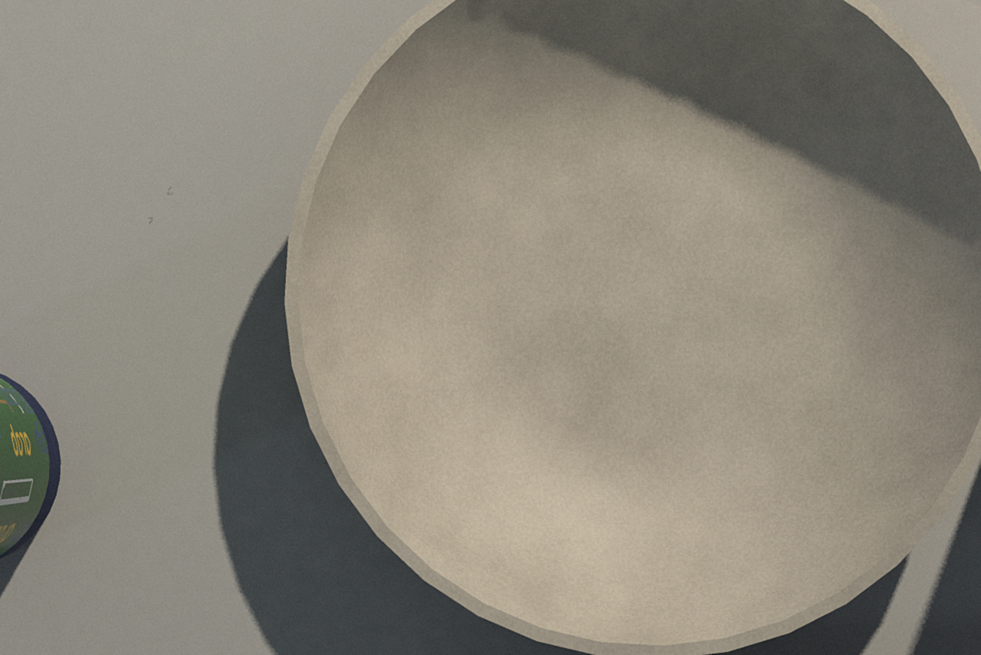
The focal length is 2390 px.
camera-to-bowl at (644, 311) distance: 55.7 cm
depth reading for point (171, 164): 56.2 cm
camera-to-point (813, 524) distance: 53.9 cm
